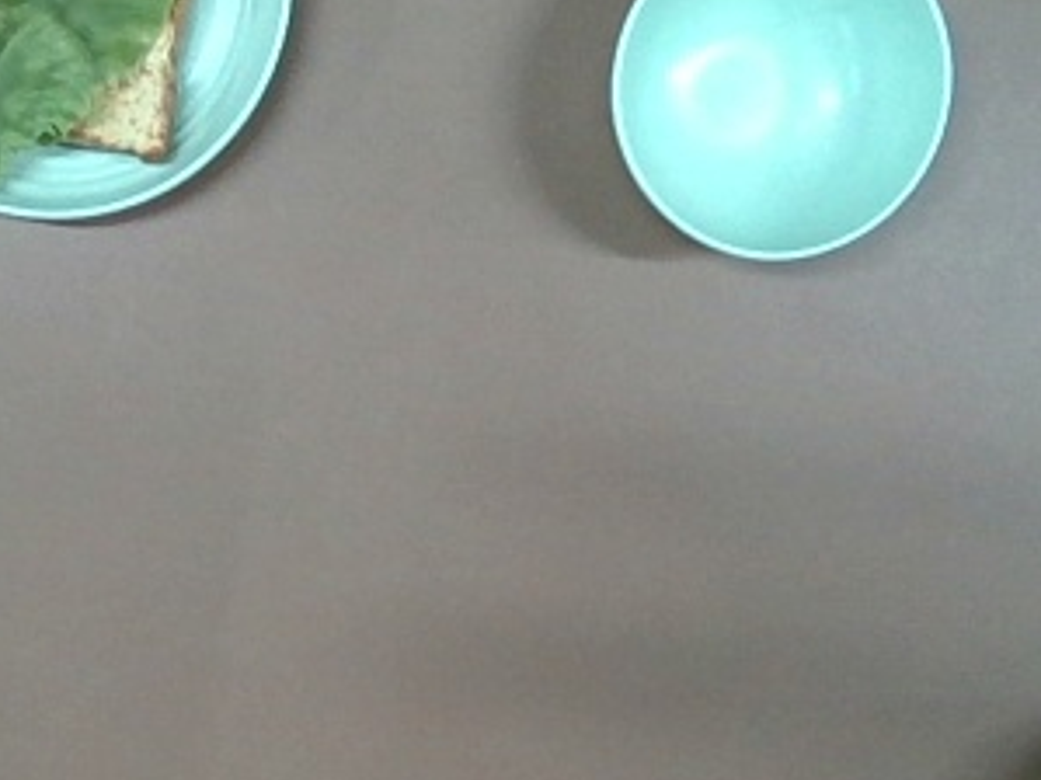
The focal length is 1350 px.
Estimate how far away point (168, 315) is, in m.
0.594
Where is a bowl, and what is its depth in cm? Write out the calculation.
Location: (785, 43)
Opposite edges: (614, 83), (952, 83)
Size in pixels = 952 − 614 = 338 px
Actual size ≈ 13.3 cm
Depth = focal length × actual size / size in pixels = 1350 × 13.3 / 338 = 53.1 cm
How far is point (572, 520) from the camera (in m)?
0.612
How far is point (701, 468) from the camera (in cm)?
61.0
